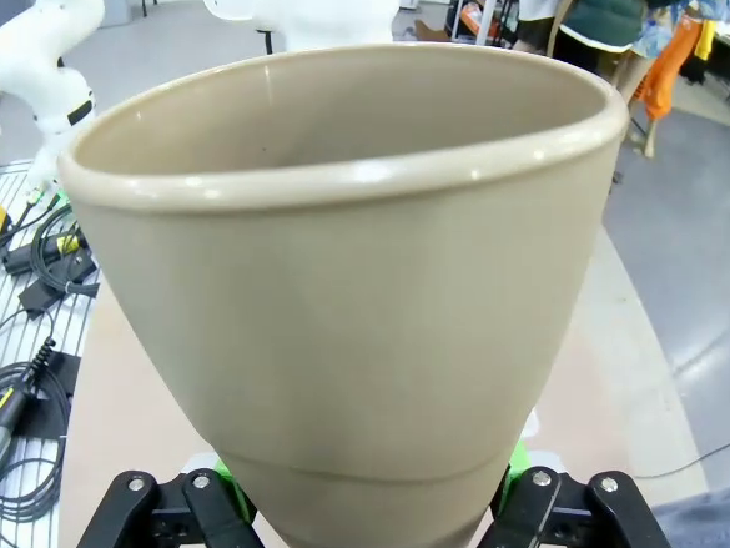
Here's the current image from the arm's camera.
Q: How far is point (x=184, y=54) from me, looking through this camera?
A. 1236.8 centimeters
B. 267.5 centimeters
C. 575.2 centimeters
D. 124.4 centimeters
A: B
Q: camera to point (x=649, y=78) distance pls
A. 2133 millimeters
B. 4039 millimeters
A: A
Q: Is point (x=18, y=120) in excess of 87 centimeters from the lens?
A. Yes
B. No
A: A
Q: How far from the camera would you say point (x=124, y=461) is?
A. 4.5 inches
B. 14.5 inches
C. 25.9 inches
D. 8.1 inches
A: B
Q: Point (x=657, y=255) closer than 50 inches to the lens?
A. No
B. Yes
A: A
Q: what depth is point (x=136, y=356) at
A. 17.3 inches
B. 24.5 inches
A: A
